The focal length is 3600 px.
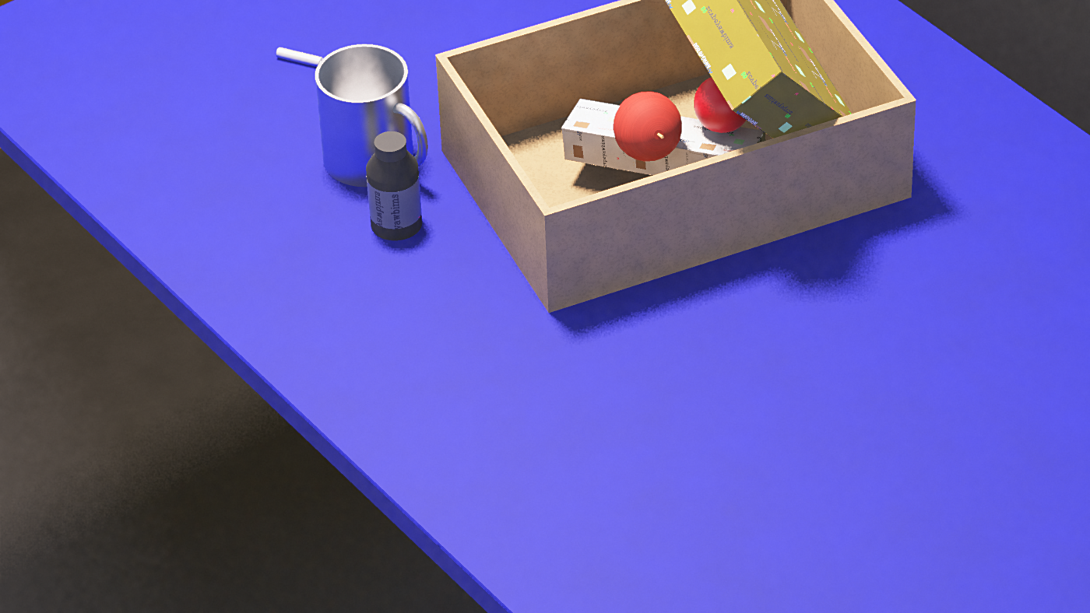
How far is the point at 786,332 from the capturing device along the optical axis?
10.893 ft

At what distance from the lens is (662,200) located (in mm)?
3319

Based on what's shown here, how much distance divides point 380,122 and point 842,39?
1.486 ft

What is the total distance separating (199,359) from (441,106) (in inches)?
41.29

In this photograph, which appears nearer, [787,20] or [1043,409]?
[1043,409]

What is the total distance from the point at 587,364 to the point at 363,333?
0.698ft

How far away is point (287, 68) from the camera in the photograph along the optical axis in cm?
363.1

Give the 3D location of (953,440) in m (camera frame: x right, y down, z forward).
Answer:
(0.364, 0.120, 3.209)

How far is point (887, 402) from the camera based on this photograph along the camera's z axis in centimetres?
324.8

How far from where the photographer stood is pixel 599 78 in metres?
3.54

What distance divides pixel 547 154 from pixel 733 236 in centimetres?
23.1

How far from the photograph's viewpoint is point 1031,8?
12.215ft

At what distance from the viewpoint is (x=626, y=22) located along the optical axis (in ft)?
11.52

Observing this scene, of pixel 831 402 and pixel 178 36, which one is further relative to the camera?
pixel 178 36

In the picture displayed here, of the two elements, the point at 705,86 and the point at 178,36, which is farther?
the point at 178,36

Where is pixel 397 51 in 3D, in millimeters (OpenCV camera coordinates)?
(-149, -258, 3645)

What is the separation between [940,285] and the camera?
336.2 cm
